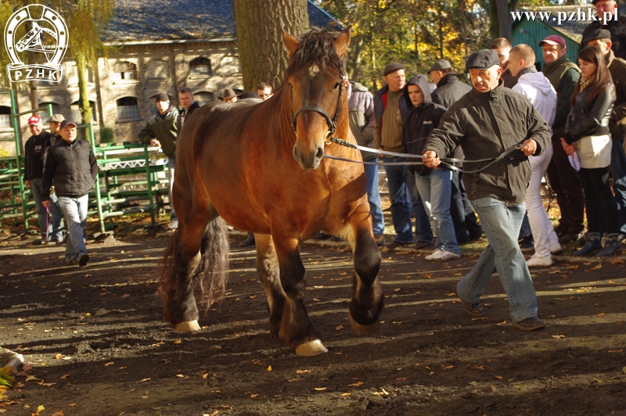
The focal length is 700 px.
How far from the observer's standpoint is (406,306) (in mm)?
6430

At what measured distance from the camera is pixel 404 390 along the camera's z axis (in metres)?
4.27

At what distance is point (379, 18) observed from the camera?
33.7 m

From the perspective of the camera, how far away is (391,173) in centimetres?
982

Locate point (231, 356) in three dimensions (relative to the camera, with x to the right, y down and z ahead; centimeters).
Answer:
(-64, 117, 552)

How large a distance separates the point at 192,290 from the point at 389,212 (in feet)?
22.9

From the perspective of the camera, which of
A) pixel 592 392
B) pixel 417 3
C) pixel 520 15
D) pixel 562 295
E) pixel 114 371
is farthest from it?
pixel 417 3

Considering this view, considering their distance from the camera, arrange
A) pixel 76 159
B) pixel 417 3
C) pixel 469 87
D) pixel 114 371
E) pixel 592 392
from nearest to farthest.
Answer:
pixel 592 392, pixel 114 371, pixel 469 87, pixel 76 159, pixel 417 3

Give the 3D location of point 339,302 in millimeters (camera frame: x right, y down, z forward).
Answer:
(268, 937, 6969)

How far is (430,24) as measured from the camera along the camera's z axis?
36.8 metres

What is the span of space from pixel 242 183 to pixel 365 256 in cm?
135

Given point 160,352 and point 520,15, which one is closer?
point 160,352

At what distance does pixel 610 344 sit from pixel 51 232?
38.2ft

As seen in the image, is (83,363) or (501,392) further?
(83,363)

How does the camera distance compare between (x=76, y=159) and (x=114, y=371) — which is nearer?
(x=114, y=371)

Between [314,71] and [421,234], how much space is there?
5156mm

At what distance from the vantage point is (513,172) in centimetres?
541

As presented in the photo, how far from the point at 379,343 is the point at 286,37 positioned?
2395 mm

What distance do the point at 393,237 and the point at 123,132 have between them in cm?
3758

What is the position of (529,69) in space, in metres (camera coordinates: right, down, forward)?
(2.52, -1.61, 8.16)

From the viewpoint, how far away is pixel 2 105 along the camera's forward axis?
43.9m

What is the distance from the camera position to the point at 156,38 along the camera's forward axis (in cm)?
4362

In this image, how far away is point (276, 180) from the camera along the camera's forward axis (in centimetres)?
526
